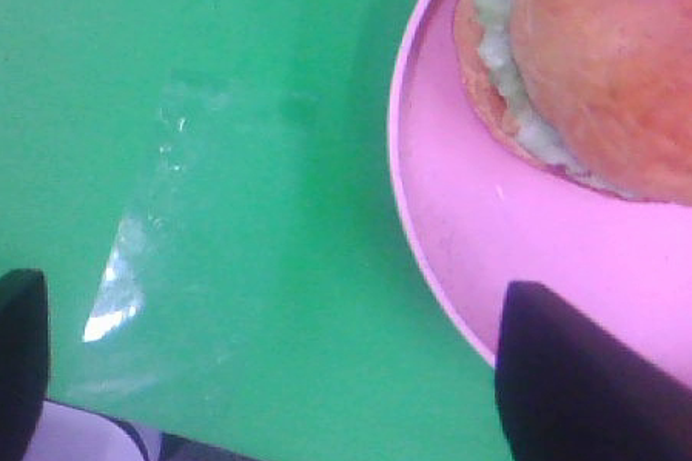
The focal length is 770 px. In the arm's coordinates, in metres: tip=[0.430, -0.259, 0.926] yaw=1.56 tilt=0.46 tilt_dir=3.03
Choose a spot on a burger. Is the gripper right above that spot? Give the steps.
Burger: pixel (615, 19)
Where the gripper would land: (251, 258)
Error right in the image ≈ 0.086 m
Error up in the image ≈ 0.065 m
Image right, in the arm's axes = (cos(yaw), sin(yaw)) = (cos(1.56), sin(1.56)) = (0.011, 1.000)
Image up, in the arm's axes = (-sin(yaw), cos(yaw)) = (-1.000, 0.011)
Move = error right * image right + error up * image up = 0.086 * (0.011, 1.000) + 0.065 * (-1.000, 0.011) = (-0.064, 0.087) m
Target = tip + move = (0.430, -0.259) + (-0.064, 0.087) = (0.366, -0.172) m
Distance to move = sqrt((-0.064)^2 + 0.087^2) = 0.108 m
Lined up (within 0.02 m)? 0.108 >= 0.02, so no
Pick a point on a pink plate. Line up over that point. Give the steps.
Pink plate: pixel (677, 279)
Where the gripper would land: (251, 258)
Error right in the image ≈ 0.150 m
Error up in the image ≈ -0.006 m
Image right, in the arm's axes = (cos(yaw), sin(yaw)) = (cos(1.56), sin(1.56)) = (0.011, 1.000)
Image up, in the arm's axes = (-sin(yaw), cos(yaw)) = (-1.000, 0.011)
Move = error right * image right + error up * image up = 0.150 * (0.011, 1.000) + (-0.006) * (-1.000, 0.011) = (0.008, 0.150) m
Target = tip + move = (0.430, -0.259) + (0.008, 0.150) = (0.438, -0.109) m
Distance to move = sqrt(0.008^2 + 0.150^2) = 0.150 m
Lined up to begin with (within 0.02 m)? 0.150 >= 0.02, so no
